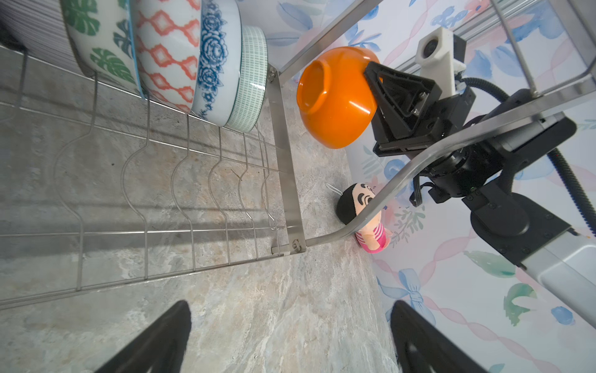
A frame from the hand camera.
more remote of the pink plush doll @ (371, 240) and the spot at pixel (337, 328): pink plush doll @ (371, 240)
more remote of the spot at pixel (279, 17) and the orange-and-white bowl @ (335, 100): spot at pixel (279, 17)
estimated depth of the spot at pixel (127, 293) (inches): 7.4
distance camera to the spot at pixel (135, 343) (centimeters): 6.7
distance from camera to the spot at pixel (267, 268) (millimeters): 313
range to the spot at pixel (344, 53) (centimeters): 22.9
